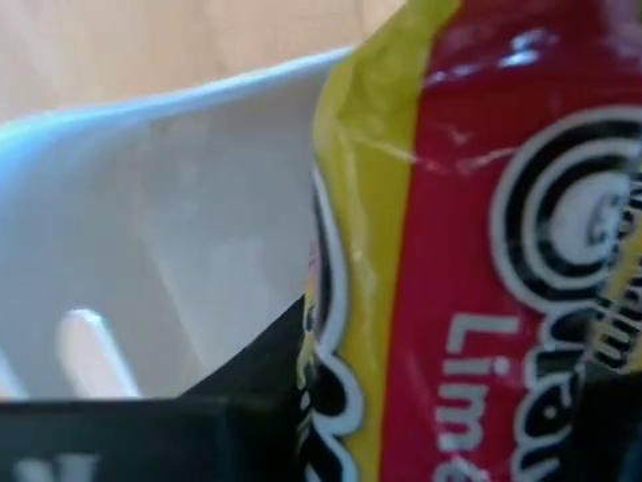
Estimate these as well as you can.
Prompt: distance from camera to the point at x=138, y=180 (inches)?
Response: 5.8 inches.

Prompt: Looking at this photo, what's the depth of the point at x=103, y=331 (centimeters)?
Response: 15.9 centimeters.

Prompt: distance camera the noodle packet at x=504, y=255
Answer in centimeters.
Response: 5.0 centimeters.

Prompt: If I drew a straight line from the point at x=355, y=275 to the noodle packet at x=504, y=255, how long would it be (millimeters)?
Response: 18 millimeters.

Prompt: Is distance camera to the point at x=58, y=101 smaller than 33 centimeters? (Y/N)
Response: Y.

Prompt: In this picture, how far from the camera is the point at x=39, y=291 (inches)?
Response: 5.9 inches.

